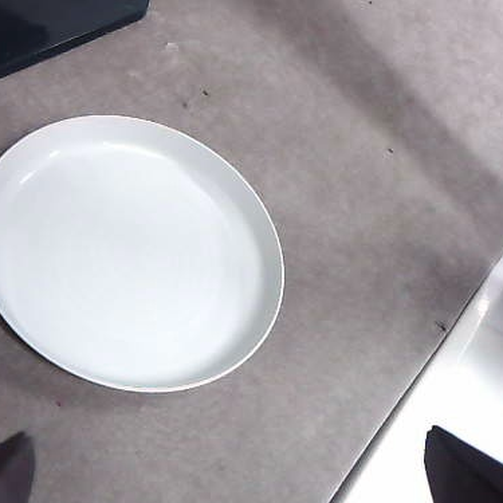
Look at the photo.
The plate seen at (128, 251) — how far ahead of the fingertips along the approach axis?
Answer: about 25.6 cm
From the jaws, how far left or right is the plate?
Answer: 6.5 cm to the left
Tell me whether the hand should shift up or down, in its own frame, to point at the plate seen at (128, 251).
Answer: down
